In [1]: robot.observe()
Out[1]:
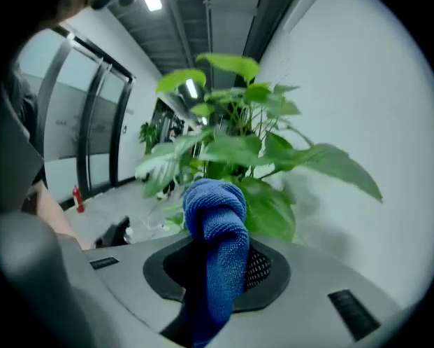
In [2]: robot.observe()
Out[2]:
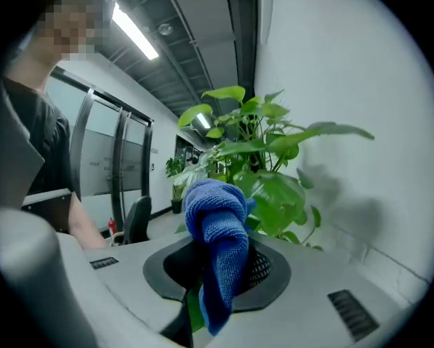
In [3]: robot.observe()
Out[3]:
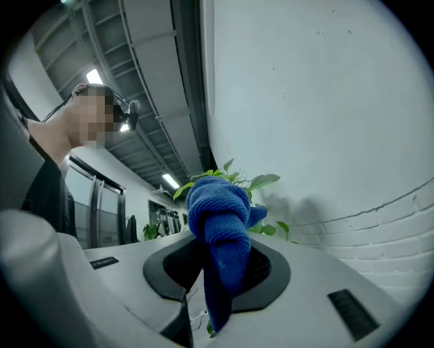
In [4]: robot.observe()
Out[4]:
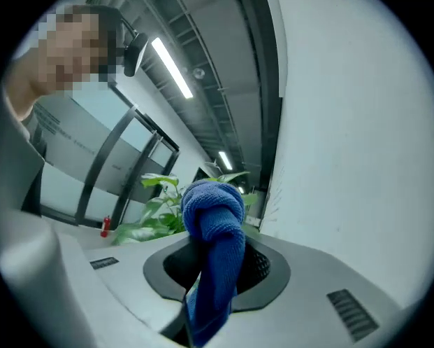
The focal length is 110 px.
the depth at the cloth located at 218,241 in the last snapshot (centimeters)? around 6.4 centimeters
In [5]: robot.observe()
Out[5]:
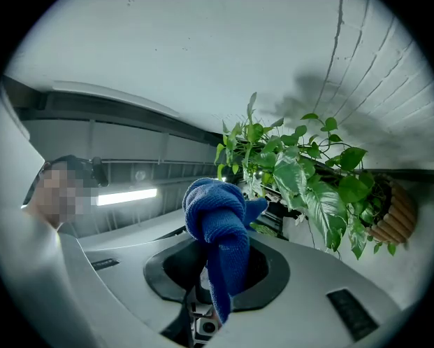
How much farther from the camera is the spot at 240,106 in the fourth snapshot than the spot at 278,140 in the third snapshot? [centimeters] 115.4 centimeters
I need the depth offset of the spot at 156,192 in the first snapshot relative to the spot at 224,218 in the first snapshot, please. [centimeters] around 12.4 centimeters
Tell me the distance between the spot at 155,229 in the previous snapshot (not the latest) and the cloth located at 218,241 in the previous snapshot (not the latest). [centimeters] around 32.5 centimeters
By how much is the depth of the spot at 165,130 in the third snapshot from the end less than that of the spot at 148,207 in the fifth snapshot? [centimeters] 47.5 centimeters
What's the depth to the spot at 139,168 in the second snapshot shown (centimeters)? around 229.7 centimeters
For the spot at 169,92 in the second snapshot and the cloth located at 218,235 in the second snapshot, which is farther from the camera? the spot at 169,92 in the second snapshot
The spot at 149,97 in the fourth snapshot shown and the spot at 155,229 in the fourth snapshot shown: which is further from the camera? the spot at 149,97 in the fourth snapshot shown
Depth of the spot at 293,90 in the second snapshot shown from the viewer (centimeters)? around 52.6 centimeters
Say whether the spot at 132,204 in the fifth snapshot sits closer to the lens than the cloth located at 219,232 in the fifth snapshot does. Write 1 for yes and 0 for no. 0
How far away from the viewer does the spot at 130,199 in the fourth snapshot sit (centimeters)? around 208.9 centimeters
